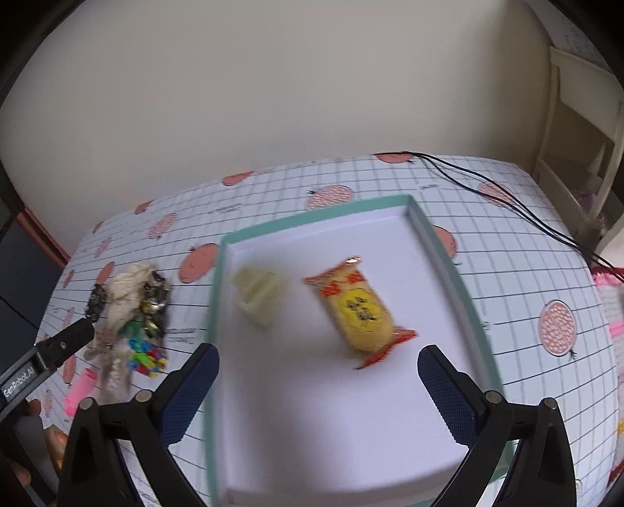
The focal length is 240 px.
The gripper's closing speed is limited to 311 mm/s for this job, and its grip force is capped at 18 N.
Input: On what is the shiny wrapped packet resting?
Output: The tray
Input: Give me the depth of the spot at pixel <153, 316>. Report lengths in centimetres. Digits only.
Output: 22.2
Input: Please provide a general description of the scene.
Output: A table with a grid and fruit-patterned cloth holds a white tray with a green rim, in which lie a yellow and red packet and a small pale object. A cluttered pile of shiny and colourful items sits to the left, and black cables run across the cloth at the upper right. Two dark gripper fingers are visible at the bottom, with a plain pale wall behind the table.
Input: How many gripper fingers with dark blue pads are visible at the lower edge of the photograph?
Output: Two
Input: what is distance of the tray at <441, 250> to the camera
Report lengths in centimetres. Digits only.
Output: 20.6
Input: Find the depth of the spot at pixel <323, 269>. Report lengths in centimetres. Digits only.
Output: 24.8
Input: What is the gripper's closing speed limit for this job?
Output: The closing speed limit is 311 mm/s.
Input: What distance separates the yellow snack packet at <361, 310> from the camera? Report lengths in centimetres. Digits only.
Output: 18.5
